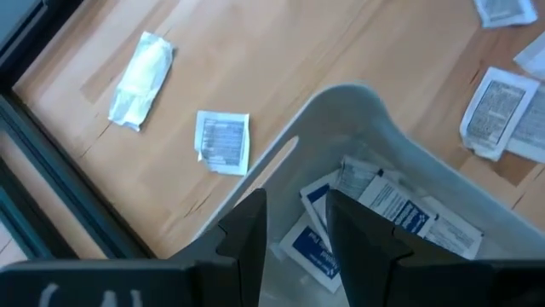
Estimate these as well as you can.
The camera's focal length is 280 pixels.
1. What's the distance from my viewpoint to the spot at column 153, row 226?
Somewhere near 23.5 centimeters.
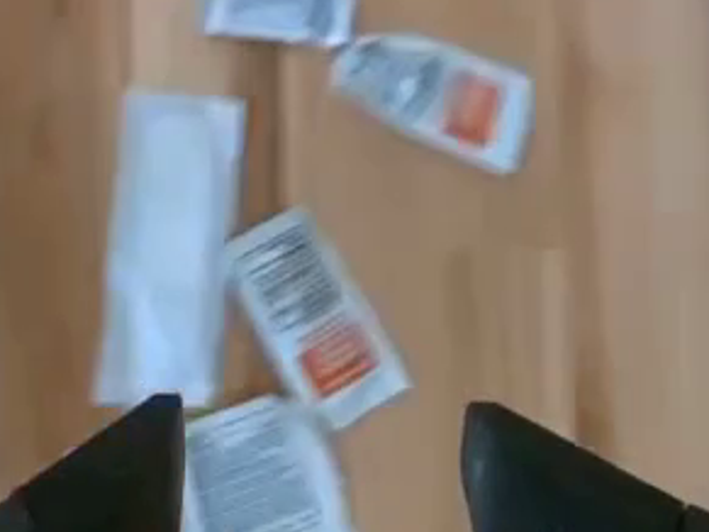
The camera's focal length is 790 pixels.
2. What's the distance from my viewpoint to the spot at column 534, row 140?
Somewhere near 25.6 centimeters.
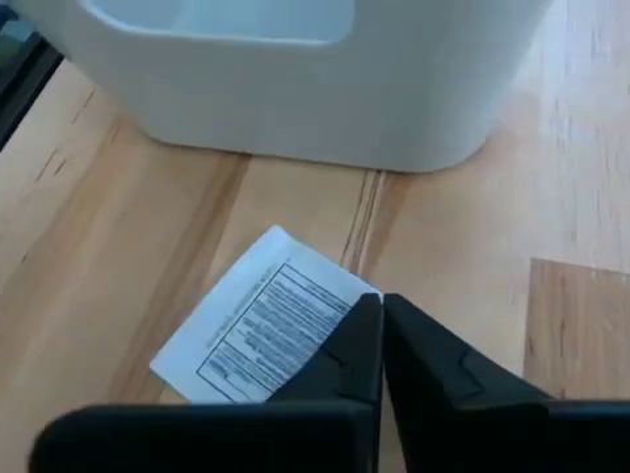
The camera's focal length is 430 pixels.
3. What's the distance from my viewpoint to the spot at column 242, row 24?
Somewhere near 16.3 centimeters.
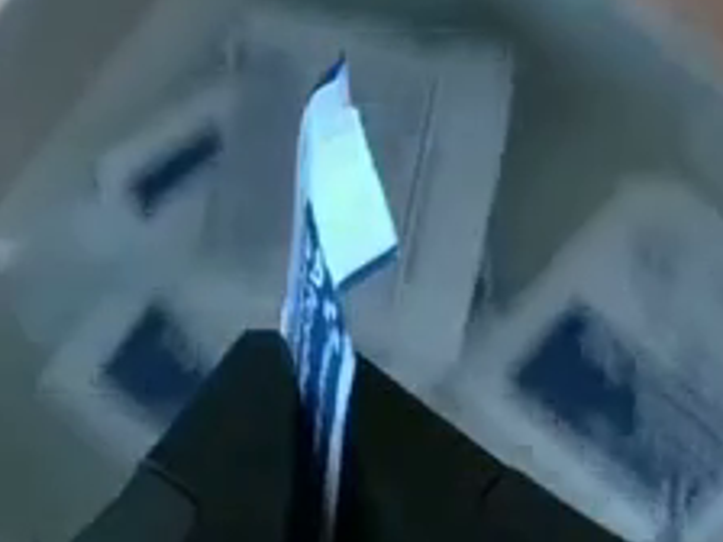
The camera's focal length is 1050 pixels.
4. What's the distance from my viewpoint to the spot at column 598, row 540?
Somewhere near 7.0 centimeters.
